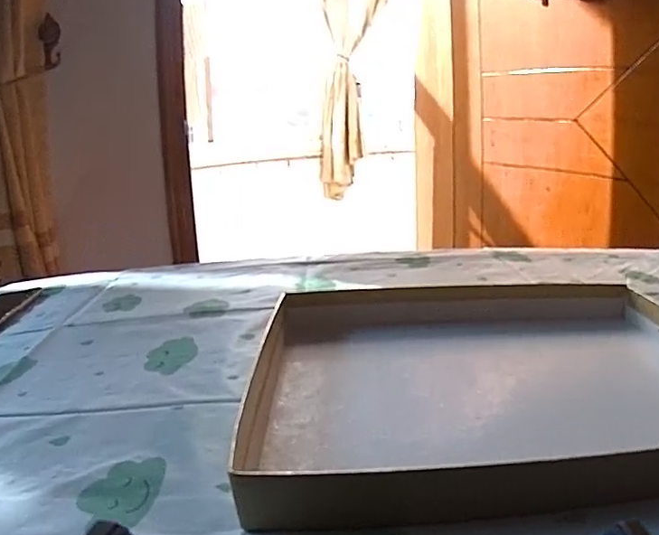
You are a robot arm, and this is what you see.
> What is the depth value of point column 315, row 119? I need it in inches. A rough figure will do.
Its depth is about 114 in.
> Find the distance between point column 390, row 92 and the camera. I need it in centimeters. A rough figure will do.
Point column 390, row 92 sits about 303 cm away.
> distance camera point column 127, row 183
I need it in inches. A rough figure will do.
The camera is 43 in from point column 127, row 183.
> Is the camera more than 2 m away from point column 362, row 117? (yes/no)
Yes
